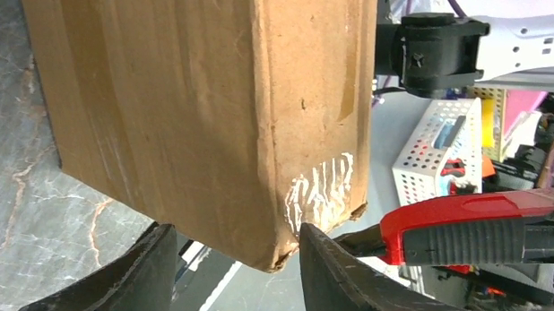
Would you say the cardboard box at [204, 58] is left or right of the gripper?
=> left
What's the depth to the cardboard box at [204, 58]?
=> 13 cm
